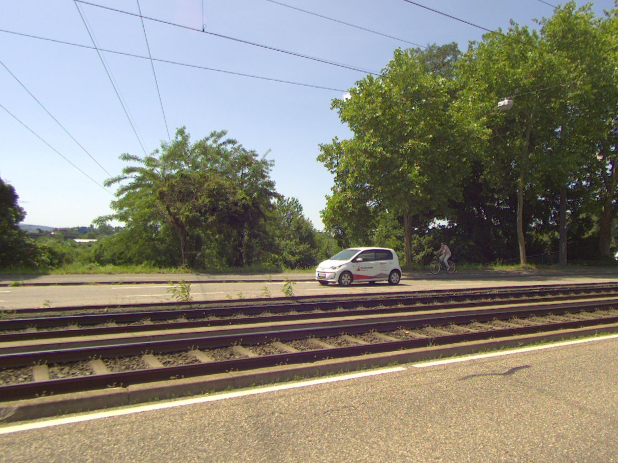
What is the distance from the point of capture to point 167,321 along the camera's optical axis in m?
8.48

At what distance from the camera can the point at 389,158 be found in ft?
84.4

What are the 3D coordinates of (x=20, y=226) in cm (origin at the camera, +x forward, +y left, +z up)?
(2499, 1501, 25)

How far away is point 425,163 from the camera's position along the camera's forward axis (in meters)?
26.2

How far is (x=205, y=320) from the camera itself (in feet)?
28.8

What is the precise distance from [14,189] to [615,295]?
75.6 feet

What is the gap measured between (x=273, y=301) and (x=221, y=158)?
107 feet

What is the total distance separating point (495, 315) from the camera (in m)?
10.5

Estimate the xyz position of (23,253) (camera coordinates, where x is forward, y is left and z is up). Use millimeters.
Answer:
(25930, 15405, -1141)

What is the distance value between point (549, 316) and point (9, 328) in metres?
10.2

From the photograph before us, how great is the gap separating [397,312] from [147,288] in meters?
8.07

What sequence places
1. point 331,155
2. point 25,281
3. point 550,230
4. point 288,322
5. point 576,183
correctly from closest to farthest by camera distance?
point 288,322
point 25,281
point 331,155
point 576,183
point 550,230

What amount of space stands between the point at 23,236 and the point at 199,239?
50.7 ft

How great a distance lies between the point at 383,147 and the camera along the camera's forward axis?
83.1 feet

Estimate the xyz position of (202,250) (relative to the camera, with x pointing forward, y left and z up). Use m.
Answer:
(37.68, 8.37, -1.43)

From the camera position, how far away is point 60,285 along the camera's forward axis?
49.5 ft

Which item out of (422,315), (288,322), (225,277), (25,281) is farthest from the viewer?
(225,277)

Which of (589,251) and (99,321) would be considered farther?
(589,251)

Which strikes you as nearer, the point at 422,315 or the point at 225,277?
the point at 422,315

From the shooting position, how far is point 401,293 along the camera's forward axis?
13.4m

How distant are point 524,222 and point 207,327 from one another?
37.9 meters

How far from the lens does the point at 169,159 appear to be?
3812cm

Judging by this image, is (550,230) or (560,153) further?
(550,230)
